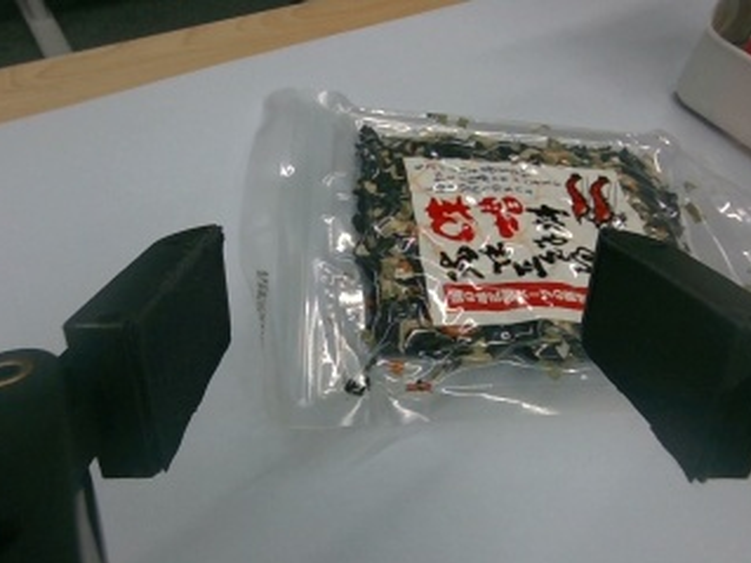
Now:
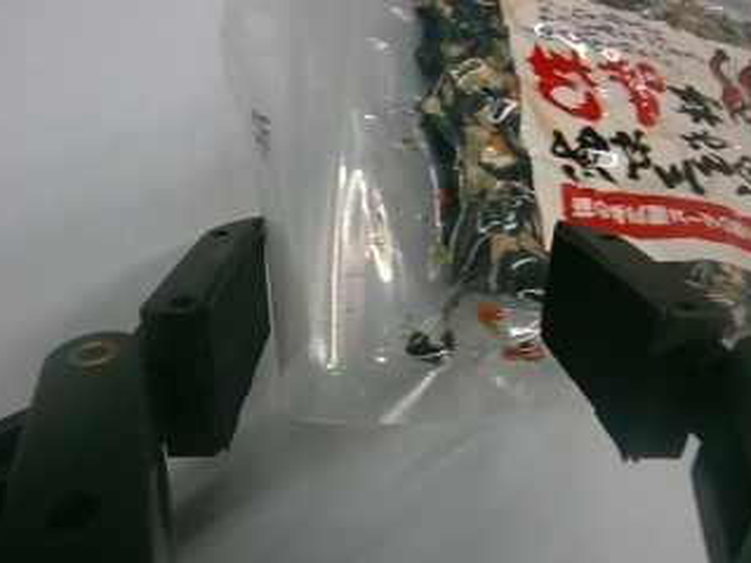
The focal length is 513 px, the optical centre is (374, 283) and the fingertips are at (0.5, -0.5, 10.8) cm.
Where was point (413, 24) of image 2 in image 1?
[350, 201]
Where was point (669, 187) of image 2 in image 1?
[521, 275]
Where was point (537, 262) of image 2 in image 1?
[429, 333]
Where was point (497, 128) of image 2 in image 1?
[405, 255]
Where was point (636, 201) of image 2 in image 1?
[494, 288]
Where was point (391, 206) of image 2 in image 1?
[337, 312]
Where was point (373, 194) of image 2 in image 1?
[326, 307]
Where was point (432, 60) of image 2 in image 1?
[360, 222]
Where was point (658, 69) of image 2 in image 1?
[519, 198]
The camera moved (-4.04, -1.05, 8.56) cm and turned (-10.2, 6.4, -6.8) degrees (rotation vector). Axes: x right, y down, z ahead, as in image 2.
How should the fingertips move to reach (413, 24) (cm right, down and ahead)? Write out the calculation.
Match in image 1: (350, 201)
Lens distortion: small
Without the rotation = (350, 201) rotated by (10.2, -6.4, 6.8) degrees = (306, 96)
Shift in x = 306 − 413 = -107 px
Pixels from centre = 306 − 374 = -68 px
Depth = (focal length × move right − pixels from centre × move ahead) ÷ shift = (513 × (-4.04) − (-68) × 8.56) ÷ (-107) = (-2072.52 − (-582.08)) ÷ (-107) = -1490.44 ÷ (-107) = 13.9 cm
Right of the camera = (x − centre x) × depth ÷ focal length = (413 − 374) × 13.9 ÷ 513 = 1.1 cm
Down from the camera = (y − centre y) × depth ÷ focal length = (24 − 283) × 13.9 ÷ 513 = -7.0 cm
From the fingertips = (right, down, depth) − fingertips = (1.1, -7.0, 13.9) − (0.5, -0.5, 10.8) = (0.6, -6.5, 3.1) cm
Between the fingers? no
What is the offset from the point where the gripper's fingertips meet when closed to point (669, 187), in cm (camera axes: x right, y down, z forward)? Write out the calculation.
Match in image 1: (521, 275)
Lens distortion: small
Without the rotation = (521, 275) rotated by (10.2, -6.4, 6.8) degrees = (468, 198)
Shift in x = 468 − 669 = -201 px
Pixels from centre = 468 − 374 = 94 px
Depth = (focal length × move right − pixels from centre × move ahead) ÷ shift = (513 × (-4.04) − 94 × 8.56) ÷ (-201) = (-2072.52 − 804.64) ÷ (-201) = -2877.16 ÷ (-201) = 14.3 cm
Right of the camera = (x − centre x) × depth ÷ focal length = (669 − 374) × 14.3 ÷ 513 = 8.2 cm
Down from the camera = (y − centre y) × depth ÷ focal length = (187 − 283) × 14.3 ÷ 513 = -2.7 cm
From the fingertips = (right, down, depth) − fingertips = (8.2, -2.7, 14.3) − (0.5, -0.5, 10.8) = (7.7, -2.2, 3.5) cm
Between the fingers? no
